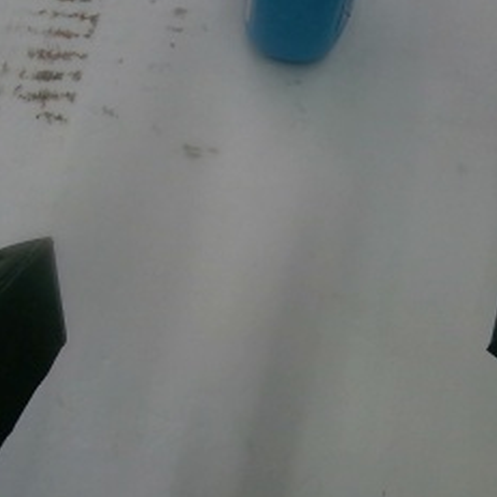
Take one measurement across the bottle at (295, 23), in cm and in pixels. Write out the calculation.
Actual size ≈ 4.3 cm
Opposite edges: (248, 23), (345, 23)
Size in the image = 345 - 248 = 97 px
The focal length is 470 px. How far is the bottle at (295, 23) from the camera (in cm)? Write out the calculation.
Distance = focal length × actual size / size in the image = 470 × 4.3 / 97 = 20.8 cm
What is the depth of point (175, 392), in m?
0.19
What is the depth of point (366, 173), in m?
0.21
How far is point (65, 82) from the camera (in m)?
0.22
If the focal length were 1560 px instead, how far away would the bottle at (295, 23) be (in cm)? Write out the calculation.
Distance = focal length × actual size / size in the image = 1560 × 4.3 / 97 = 69.2 cm
